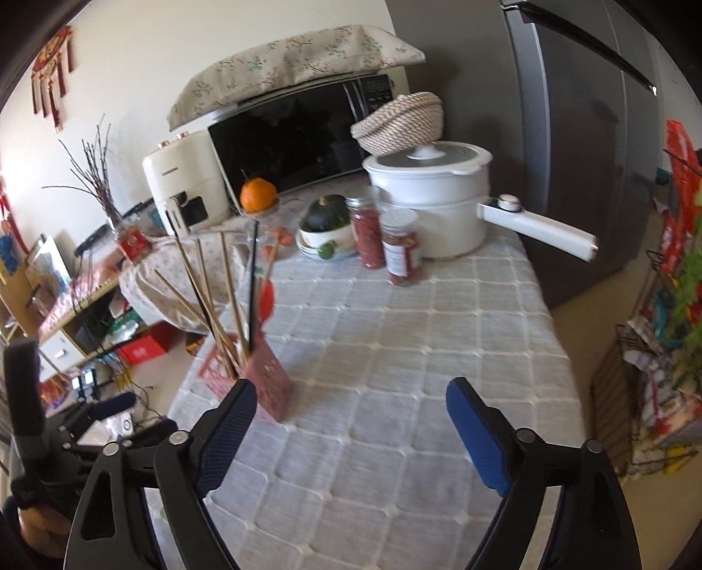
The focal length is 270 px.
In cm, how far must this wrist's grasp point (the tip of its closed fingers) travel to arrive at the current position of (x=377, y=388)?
20.7

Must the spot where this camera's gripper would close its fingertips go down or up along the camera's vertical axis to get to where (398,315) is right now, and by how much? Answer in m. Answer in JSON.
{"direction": "up", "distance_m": 0.025}

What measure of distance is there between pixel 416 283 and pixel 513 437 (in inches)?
15.20

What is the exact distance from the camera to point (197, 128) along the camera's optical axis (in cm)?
62.9

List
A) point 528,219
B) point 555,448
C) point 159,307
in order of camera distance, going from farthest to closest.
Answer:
1. point 159,307
2. point 528,219
3. point 555,448

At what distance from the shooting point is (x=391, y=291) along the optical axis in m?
0.446

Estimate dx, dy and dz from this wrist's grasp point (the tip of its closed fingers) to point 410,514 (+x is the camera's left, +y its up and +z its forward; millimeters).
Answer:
(-55, -165, 73)

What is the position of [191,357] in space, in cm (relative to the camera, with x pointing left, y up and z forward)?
(62.4, -18.9, 89.8)

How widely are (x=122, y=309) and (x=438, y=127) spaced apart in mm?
1126

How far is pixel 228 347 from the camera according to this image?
1.015ft

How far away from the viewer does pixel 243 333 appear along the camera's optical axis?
273 millimetres

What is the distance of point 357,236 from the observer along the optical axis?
0.460 m

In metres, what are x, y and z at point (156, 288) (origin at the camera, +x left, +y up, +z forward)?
(0.594, 0.062, 0.661)

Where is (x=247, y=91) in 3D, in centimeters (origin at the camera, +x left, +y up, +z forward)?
(22.4, 46.2, 40.4)

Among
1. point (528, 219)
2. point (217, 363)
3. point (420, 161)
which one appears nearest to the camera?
point (217, 363)

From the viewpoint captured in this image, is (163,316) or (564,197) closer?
(564,197)

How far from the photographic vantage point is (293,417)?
316 mm

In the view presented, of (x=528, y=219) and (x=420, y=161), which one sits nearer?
(x=528, y=219)

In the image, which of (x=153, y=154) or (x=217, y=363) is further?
(x=153, y=154)

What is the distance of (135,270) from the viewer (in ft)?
2.074

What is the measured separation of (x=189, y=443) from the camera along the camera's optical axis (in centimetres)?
6.7

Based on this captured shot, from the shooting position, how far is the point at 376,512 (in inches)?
8.36

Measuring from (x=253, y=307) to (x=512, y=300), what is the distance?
1.177 feet

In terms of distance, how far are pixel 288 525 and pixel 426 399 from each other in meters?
0.215

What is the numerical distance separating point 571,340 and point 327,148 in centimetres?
82.8

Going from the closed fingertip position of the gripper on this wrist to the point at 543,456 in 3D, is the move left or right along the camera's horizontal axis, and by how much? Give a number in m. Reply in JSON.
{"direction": "right", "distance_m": 0.059}

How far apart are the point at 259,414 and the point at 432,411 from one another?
208 millimetres
